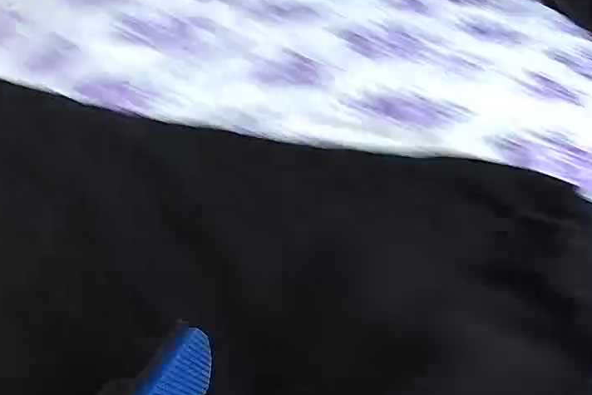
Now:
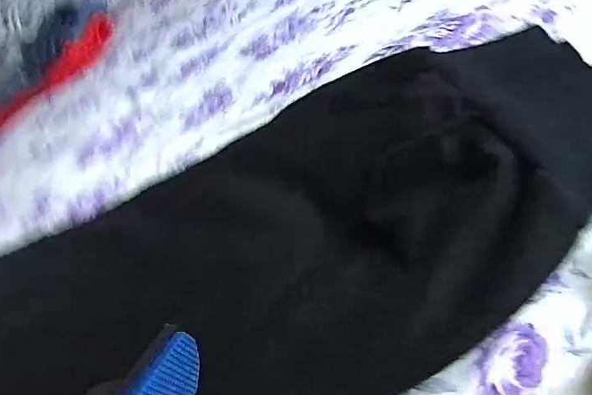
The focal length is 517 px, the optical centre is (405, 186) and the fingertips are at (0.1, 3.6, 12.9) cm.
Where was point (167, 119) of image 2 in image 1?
[236, 53]
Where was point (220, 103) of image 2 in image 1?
[304, 77]
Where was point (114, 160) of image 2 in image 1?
[159, 57]
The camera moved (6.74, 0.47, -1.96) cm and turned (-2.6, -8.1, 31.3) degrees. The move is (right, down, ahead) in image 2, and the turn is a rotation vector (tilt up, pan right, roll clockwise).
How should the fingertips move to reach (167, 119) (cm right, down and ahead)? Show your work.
Same point in image 1: (236, 53)
Lens distortion: too large to triangulate
Depth by eye ≈ 30.4 cm
Right of the camera ≈ -15.2 cm
Down from the camera ≈ -4.3 cm
Offset = (right, down, depth) - fingertips = (-15.2, -4.3, 30.4) - (0.1, 3.6, 12.9) = (-15.3, -7.9, 17.5) cm
Would the fingertips close on that exact spot? no
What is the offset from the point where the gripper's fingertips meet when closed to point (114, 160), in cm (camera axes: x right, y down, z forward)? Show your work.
Same point in image 1: (159, 57)
Lens distortion: too large to triangulate
Depth by eye ≈ 29.1 cm
Right of the camera ≈ -18.5 cm
Down from the camera ≈ -1.7 cm
Offset = (right, down, depth) - fingertips = (-18.5, -1.7, 29.1) - (0.1, 3.6, 12.9) = (-18.6, -5.3, 16.2) cm
Would the fingertips close on that exact spot? no
